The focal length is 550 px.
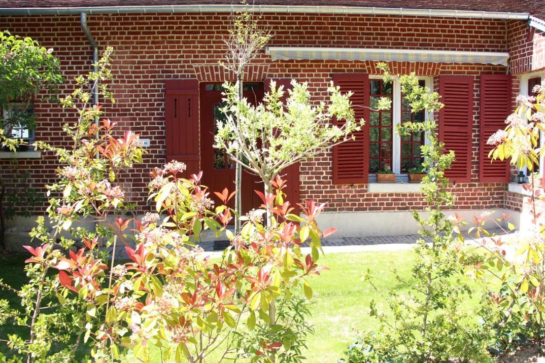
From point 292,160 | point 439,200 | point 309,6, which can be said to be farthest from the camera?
point 309,6

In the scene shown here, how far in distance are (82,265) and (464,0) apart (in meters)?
8.94

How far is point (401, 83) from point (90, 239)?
265cm

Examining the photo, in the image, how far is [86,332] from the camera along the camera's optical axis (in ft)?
10.5

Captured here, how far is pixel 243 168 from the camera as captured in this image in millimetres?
9566

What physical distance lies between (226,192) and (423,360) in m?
1.87

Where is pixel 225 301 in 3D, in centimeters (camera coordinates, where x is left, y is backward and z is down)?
(26, -303, 66)

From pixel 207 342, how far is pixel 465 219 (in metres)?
6.58

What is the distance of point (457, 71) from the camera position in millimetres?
9763

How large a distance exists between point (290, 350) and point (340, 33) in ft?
22.7

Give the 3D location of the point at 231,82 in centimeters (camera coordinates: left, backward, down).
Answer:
(67, -900, -163)

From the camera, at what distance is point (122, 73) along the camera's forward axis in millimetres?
9191

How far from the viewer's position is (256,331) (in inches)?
142

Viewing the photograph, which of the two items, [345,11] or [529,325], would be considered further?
[345,11]

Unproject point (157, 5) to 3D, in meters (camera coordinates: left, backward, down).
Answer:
(1.82, -8.61, -2.77)

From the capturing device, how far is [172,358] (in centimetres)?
466

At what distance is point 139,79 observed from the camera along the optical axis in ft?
30.3

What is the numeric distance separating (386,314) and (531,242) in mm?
2086

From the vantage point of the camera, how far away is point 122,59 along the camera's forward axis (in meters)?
9.18

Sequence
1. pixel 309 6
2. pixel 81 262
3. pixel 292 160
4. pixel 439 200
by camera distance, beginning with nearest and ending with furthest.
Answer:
1. pixel 81 262
2. pixel 439 200
3. pixel 292 160
4. pixel 309 6

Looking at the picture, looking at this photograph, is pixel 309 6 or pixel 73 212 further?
pixel 309 6

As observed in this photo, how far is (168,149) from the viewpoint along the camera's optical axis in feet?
30.2
